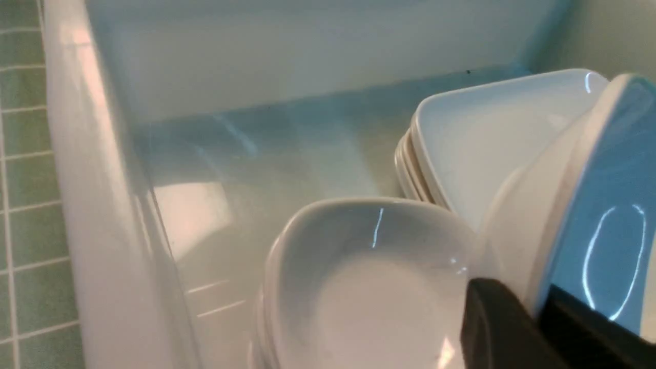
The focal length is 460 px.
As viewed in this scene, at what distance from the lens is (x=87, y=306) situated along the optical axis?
7.10 inches

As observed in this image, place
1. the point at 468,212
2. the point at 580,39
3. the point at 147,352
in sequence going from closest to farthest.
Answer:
1. the point at 147,352
2. the point at 468,212
3. the point at 580,39

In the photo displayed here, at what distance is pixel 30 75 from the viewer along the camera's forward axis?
1.313 feet

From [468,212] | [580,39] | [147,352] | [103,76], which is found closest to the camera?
[147,352]

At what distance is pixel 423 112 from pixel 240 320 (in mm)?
214

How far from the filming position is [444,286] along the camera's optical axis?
0.270 m

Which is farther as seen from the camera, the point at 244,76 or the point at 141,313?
the point at 244,76

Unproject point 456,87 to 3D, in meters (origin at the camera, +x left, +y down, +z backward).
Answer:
(-0.134, -0.118, -0.524)

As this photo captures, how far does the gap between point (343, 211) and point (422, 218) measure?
0.161ft

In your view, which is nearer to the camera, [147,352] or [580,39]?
[147,352]

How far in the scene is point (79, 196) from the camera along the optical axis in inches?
8.08

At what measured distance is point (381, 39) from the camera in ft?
1.442

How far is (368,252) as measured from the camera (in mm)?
272

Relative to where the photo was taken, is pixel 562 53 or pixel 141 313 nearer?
pixel 141 313

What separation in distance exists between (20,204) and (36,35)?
0.588ft

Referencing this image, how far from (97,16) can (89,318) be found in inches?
8.73

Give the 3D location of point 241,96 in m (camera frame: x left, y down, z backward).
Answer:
(0.088, -0.089, -0.428)

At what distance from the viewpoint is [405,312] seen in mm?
263

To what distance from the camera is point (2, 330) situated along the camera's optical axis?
29.3 centimetres

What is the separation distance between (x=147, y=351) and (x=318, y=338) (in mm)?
89

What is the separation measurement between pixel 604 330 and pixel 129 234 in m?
0.179

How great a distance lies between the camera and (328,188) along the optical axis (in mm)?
410

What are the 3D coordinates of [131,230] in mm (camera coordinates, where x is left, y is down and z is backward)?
(89, 16, -202)
